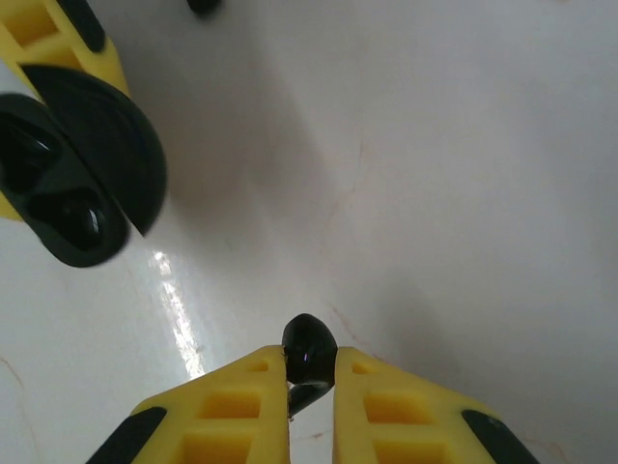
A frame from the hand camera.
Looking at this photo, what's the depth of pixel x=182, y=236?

15.5 cm or so.

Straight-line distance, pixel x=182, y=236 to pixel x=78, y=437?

Roughly 8.7 cm.

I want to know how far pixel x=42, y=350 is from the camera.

Roughly 15.6 cm.

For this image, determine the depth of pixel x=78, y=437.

14.6 cm.

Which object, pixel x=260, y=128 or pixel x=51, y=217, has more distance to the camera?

That's pixel x=260, y=128.

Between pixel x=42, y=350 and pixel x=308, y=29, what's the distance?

Around 17.7 cm.

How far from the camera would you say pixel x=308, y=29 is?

The camera is 16.4 cm from pixel x=308, y=29.

